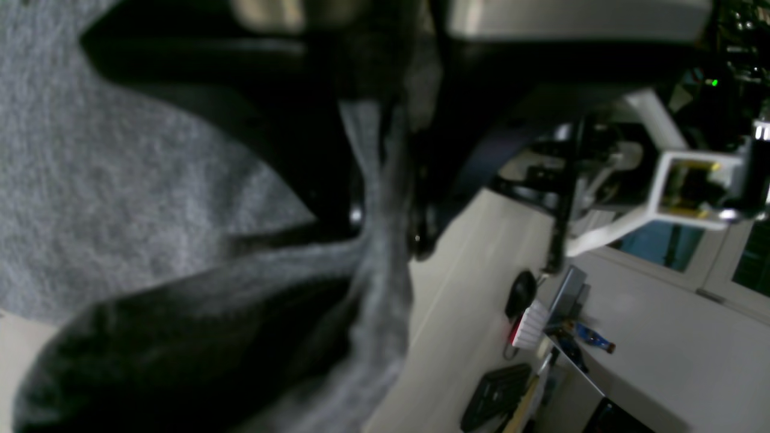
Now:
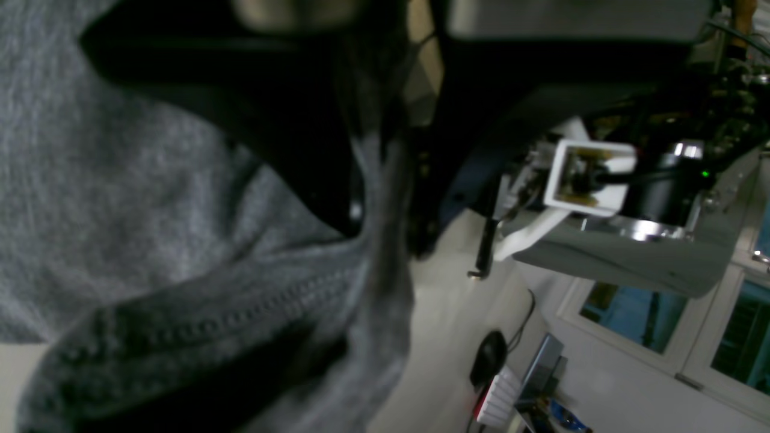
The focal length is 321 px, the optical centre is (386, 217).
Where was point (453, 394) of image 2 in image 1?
[491, 326]
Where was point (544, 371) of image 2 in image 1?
[569, 299]
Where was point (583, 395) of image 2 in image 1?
[607, 315]
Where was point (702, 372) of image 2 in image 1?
[723, 286]
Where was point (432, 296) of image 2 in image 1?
[470, 250]
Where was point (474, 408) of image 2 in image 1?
[509, 335]
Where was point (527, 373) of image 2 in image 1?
[553, 302]
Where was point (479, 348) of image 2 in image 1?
[512, 286]
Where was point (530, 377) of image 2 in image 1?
[557, 305]
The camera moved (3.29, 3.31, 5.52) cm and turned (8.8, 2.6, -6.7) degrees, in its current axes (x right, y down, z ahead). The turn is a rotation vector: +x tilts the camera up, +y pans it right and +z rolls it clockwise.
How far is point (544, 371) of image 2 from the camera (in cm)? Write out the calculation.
In image 1: (569, 299)
Lens distortion: small
With the camera's turn undone = (569, 299) rotated by (-8.8, -2.6, 6.7) degrees = (546, 372)
Parallax in x = 546 − 544 = 2 px, too small to triangulate
Depth ≈ 105.5 cm
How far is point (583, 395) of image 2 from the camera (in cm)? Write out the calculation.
In image 1: (607, 315)
Lens distortion: small
With the camera's turn undone = (607, 315) rotated by (-8.8, -2.6, 6.7) degrees = (584, 394)
Parallax in x = 584 − 583 = 1 px, too small to triangulate
Depth ≈ 139.5 cm
